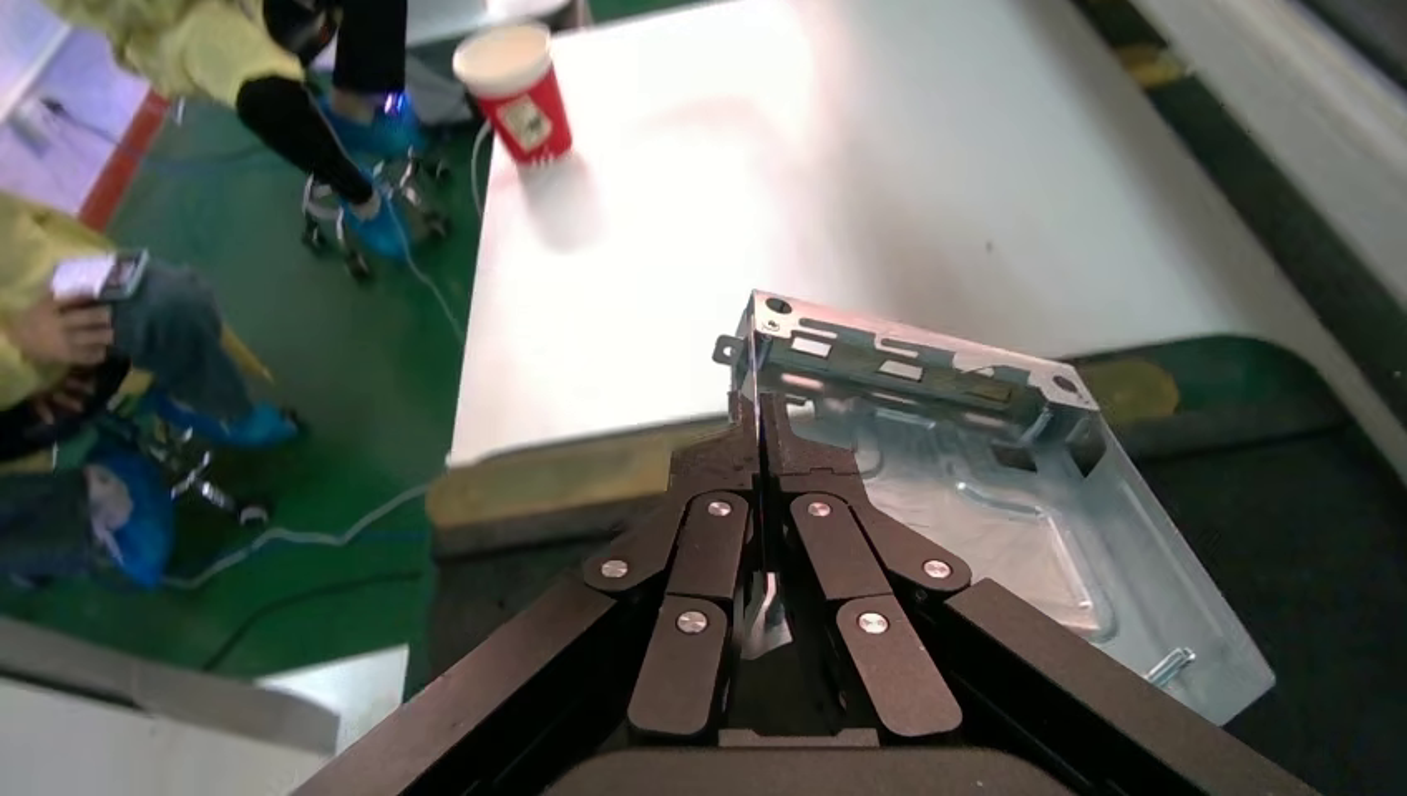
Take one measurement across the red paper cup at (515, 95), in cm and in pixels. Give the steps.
Physical size ≈ 6.9 cm
Endpoints: (479, 103), (558, 87)
Size in pixels = √((558 - 479)² + (103 - 87)²) = 81 px
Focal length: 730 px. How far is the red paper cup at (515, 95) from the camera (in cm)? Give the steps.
Depth = focal length × physical size / size in pixels = 730 × 6.9 / 81 = 62.2 cm
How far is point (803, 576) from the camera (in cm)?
10.8
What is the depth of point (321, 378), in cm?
174.1
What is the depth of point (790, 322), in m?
0.183
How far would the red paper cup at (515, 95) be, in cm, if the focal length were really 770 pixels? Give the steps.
Depth = focal length × physical size / size in pixels = 770 × 6.9 / 81 = 65.6 cm
